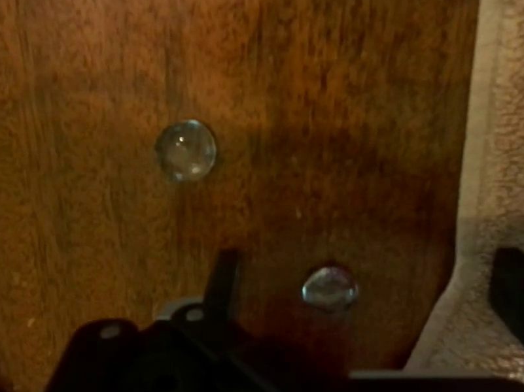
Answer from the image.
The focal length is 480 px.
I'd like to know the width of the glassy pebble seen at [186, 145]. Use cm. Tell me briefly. About 1.9 cm across.
